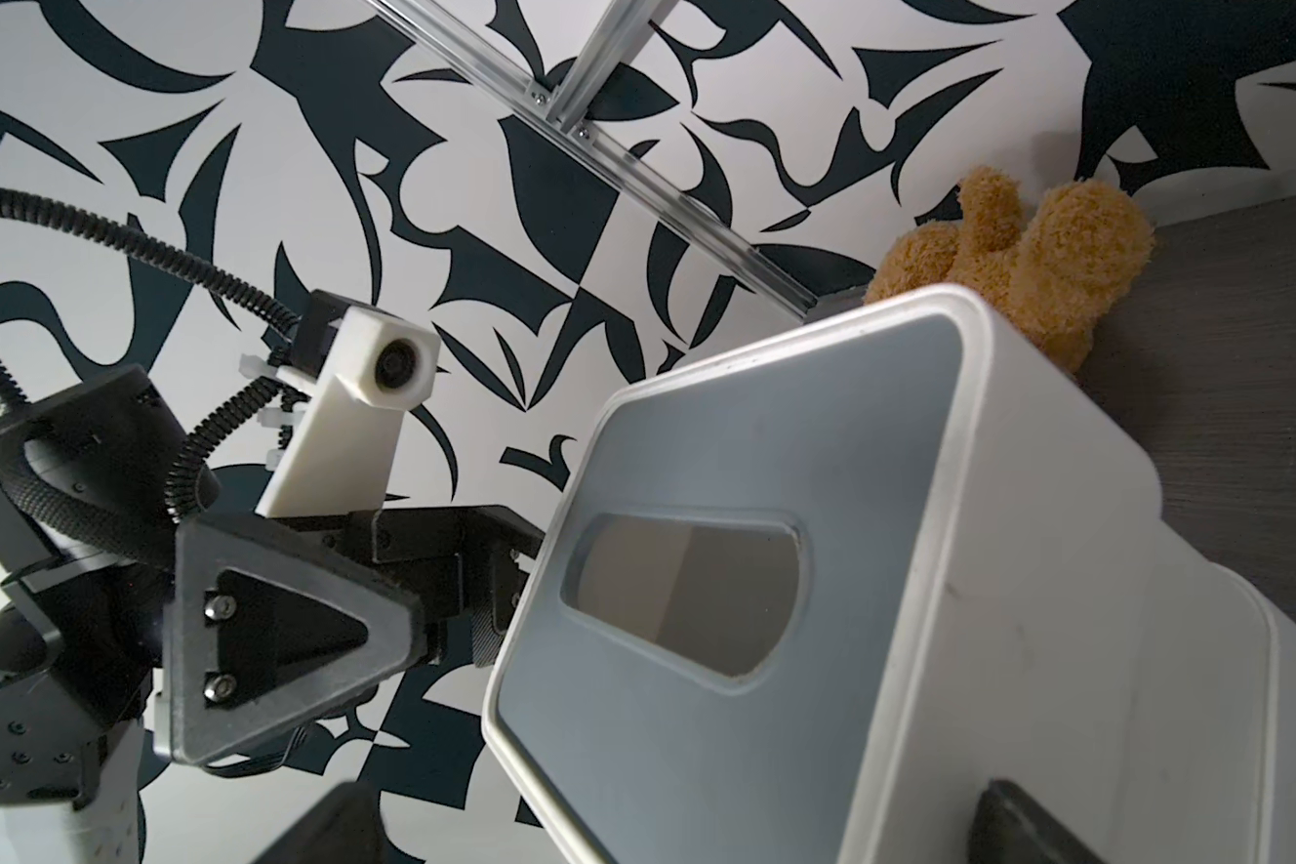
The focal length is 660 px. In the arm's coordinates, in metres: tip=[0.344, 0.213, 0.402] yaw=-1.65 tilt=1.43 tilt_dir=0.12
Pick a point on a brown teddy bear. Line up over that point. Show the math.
Brown teddy bear: at (1053, 270)
Spot straight below the gripper: (784, 845)
Offset right in the image ≈ 0.062 m
Offset up in the image ≈ 0.336 m
Image right, in the arm's axes = (cos(yaw), sin(yaw)) = (cos(-1.65), sin(-1.65)) = (-0.079, -0.997)
Image up, in the arm's axes = (-sin(yaw), cos(yaw)) = (0.997, -0.079)
Move = offset right × image right + offset up × image up = 0.062 × (-0.079, -0.997) + 0.336 × (0.997, -0.079) = (0.330, -0.088) m
New position = tip + move = (0.344, 0.213) + (0.330, -0.088) = (0.674, 0.125) m
Distance to move = √(0.330² + (-0.088)²) = 0.342 m
Lined up before the move (within 0.02 m)? 0.342 ≥ 0.02, so no
